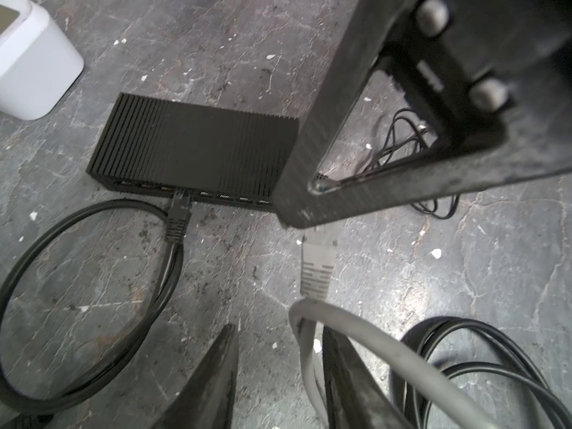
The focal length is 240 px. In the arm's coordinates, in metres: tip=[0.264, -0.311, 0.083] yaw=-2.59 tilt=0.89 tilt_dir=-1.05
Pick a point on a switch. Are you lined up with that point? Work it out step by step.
Switch: pixel (193, 148)
Going straight down, the gripper lands at: (273, 333)
Error right in the image ~ -0.059 m
Error up in the image ~ 0.112 m
Image right, in the arm's axes = (cos(yaw), sin(yaw)) = (cos(-2.59), sin(-2.59)) = (-0.852, -0.524)
Image up, in the arm's axes = (-sin(yaw), cos(yaw)) = (0.524, -0.852)
Move = error right * image right + error up * image up = -0.059 * (-0.852, -0.524) + 0.112 * (0.524, -0.852) = (0.109, -0.065) m
New position = tip + move = (0.264, -0.311) + (0.109, -0.065) = (0.373, -0.376) m
Distance to move = sqrt(0.109**2 + (-0.065)**2) = 0.127 m
Lined up (within 0.02 m)? 0.127 >= 0.02, so no
